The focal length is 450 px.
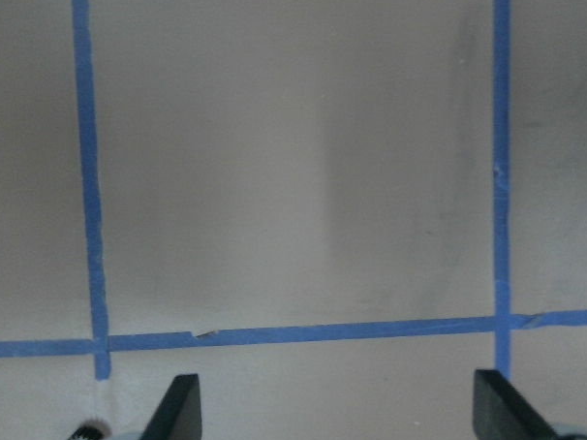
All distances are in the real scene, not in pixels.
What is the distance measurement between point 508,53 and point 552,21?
0.105 ft

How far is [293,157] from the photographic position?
0.876ft

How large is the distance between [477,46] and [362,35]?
2.66 inches

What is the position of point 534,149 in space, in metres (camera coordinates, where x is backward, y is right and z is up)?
(-0.268, 0.144, 0.042)

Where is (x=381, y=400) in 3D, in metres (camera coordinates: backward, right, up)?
(-0.281, 0.055, -0.113)

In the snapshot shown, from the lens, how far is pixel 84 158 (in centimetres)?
26.6

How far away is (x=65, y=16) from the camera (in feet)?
0.847

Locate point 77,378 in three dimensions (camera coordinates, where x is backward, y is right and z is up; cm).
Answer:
(-27.8, -13.2, -9.7)

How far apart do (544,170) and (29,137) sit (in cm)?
30.6

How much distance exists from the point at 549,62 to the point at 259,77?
17.2 cm

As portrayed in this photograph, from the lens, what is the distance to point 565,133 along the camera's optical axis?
0.877 ft

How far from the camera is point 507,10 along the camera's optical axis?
260 mm

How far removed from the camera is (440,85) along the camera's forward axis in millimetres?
264

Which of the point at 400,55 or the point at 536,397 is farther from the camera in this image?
the point at 536,397

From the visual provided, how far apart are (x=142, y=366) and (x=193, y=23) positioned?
0.207 metres

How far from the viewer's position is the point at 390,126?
266mm

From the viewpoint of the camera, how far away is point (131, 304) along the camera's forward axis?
274mm

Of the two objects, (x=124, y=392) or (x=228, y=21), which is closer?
(x=228, y=21)

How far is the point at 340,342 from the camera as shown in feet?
0.911

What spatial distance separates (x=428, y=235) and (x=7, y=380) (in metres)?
0.273
